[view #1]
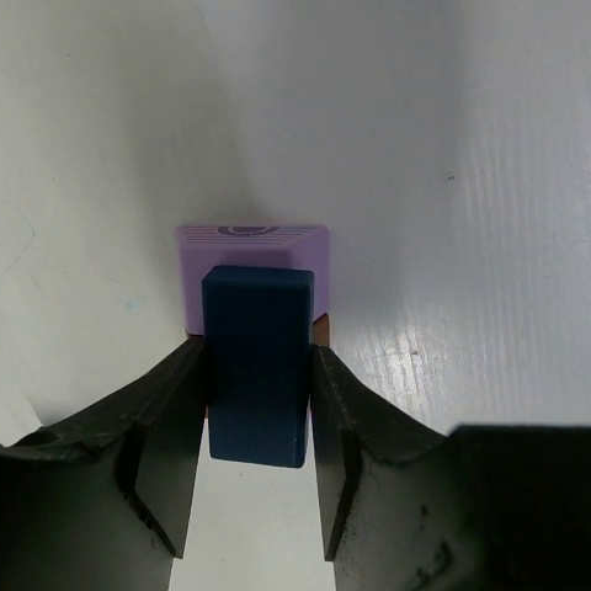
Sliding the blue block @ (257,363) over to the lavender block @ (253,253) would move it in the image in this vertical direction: up.
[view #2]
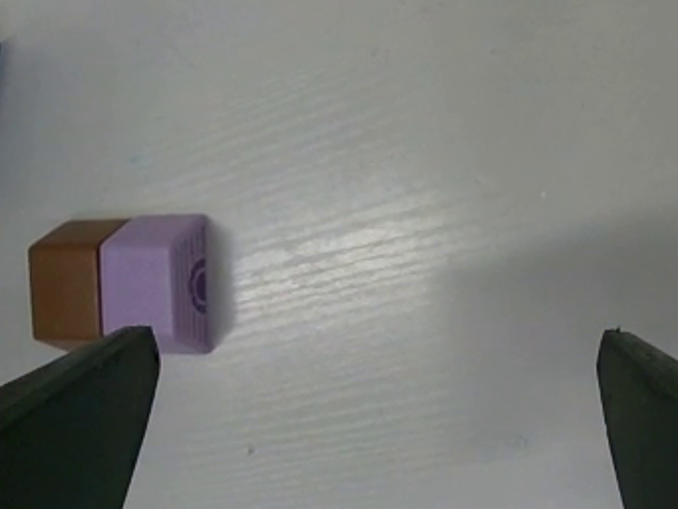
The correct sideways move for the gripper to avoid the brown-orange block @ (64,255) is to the right.
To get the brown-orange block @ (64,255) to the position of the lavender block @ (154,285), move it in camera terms 35 millimetres to the right, 10 millimetres down and 8 millimetres back.
